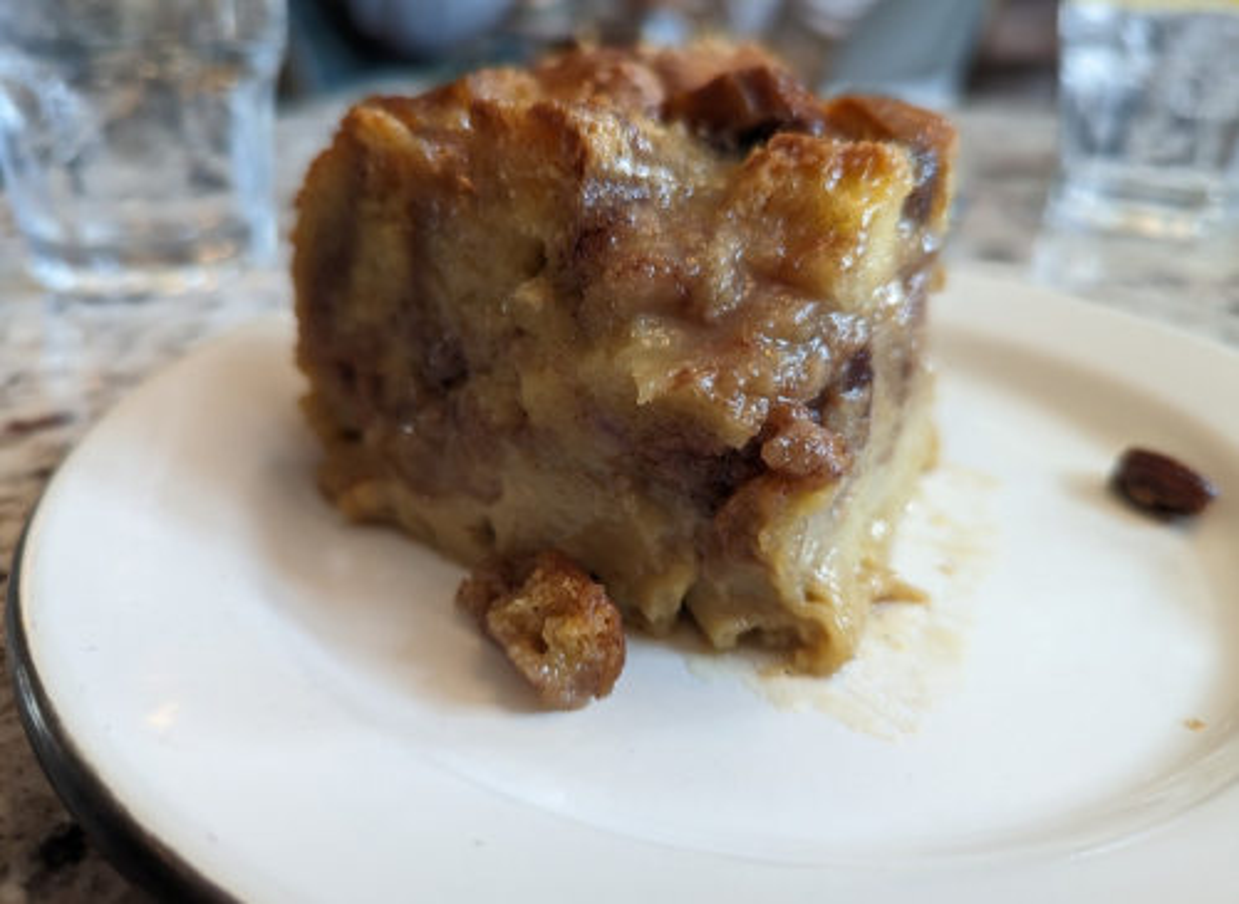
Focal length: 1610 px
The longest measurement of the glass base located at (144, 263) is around 2.0 in.
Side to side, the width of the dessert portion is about 3.5 in.
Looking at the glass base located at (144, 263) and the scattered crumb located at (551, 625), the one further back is the glass base.
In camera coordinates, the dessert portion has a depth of 8.2 in.
